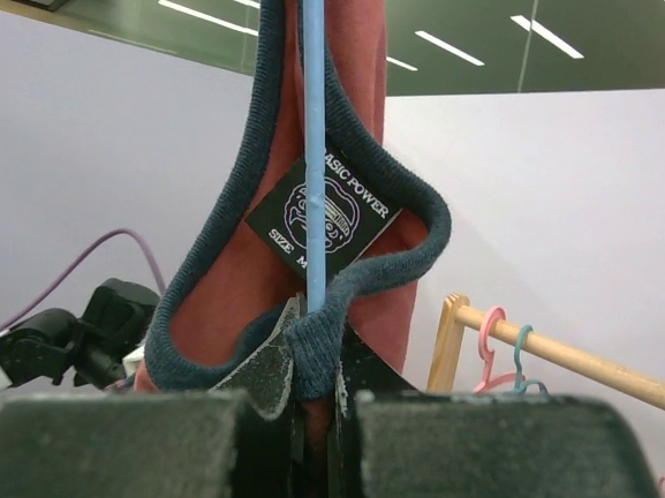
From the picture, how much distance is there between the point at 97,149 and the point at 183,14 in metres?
2.323

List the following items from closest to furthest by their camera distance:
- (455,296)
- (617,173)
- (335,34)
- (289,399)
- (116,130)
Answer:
(289,399) → (335,34) → (455,296) → (617,173) → (116,130)

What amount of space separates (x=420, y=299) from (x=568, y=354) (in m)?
0.492

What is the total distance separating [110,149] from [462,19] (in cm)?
89.1

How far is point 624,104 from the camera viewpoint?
0.727 meters

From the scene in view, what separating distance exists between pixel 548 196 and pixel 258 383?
84.6 cm

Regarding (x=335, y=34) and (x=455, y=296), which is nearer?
(x=335, y=34)

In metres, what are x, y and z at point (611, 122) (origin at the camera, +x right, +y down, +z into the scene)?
(0.458, -0.207, 0.740)

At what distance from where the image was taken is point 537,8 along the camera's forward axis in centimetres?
99.9

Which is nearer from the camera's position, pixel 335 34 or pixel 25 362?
pixel 335 34

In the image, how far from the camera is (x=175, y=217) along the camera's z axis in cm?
93.0

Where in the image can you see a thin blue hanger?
(315, 143)

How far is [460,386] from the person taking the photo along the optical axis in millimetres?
949

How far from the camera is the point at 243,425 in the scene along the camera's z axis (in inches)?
1.51

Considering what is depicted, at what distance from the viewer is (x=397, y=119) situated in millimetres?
1077

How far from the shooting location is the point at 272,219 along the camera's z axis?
0.459 ft

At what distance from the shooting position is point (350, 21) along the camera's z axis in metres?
0.137

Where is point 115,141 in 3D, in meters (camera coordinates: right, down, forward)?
(-0.405, -0.202, 0.829)
